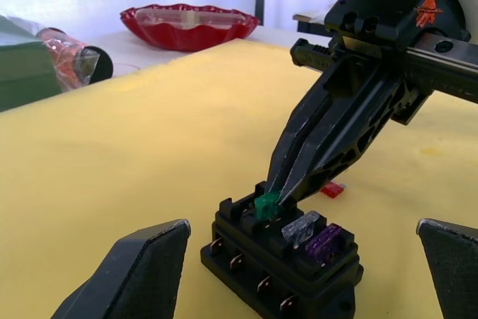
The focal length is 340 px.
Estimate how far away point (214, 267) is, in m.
0.162
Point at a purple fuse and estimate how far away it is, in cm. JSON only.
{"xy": [325, 245], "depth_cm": 13.9}
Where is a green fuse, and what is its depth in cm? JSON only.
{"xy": [267, 208], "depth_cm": 14.9}
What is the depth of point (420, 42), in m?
0.133
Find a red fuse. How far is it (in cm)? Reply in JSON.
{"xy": [332, 189], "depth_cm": 22.1}
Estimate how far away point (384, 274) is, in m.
0.169
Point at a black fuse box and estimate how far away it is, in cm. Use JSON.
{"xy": [300, 294], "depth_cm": 13.6}
